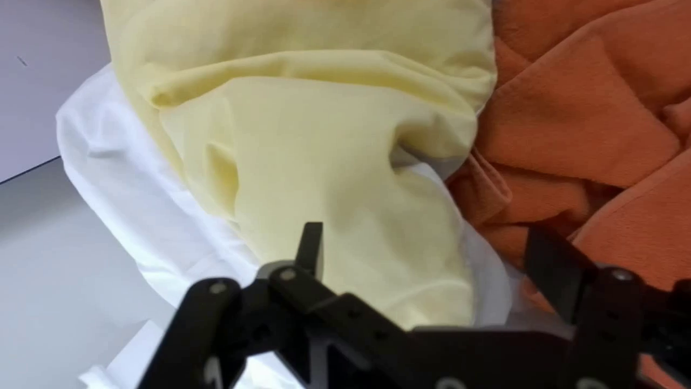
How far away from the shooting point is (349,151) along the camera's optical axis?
0.195m

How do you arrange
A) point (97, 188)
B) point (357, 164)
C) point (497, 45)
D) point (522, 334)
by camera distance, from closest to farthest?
point (522, 334)
point (357, 164)
point (497, 45)
point (97, 188)

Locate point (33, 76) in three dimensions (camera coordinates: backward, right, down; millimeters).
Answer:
(-780, -619, -236)

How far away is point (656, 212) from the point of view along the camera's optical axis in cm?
25.4

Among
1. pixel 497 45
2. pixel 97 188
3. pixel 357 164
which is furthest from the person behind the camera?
pixel 97 188

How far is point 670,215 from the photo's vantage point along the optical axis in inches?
9.90

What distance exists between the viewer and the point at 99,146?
366 mm

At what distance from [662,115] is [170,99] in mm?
330

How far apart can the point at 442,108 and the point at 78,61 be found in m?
0.946

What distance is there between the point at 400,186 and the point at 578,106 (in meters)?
0.143

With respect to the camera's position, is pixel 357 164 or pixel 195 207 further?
pixel 195 207

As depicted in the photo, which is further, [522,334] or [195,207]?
[195,207]

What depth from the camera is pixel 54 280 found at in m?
0.770

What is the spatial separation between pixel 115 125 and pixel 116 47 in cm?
6.8

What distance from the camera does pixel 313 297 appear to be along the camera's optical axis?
0.103m

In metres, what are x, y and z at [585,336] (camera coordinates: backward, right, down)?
(-0.084, 0.050, 0.030)

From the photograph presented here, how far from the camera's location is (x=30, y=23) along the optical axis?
81.0 centimetres

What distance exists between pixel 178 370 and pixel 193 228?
345 millimetres

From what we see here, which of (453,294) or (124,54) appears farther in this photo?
(124,54)

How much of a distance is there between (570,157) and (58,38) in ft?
3.329

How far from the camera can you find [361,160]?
0.195 meters

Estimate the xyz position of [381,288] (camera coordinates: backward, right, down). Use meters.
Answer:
(-0.205, 0.018, 0.047)

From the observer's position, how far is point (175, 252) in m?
0.408
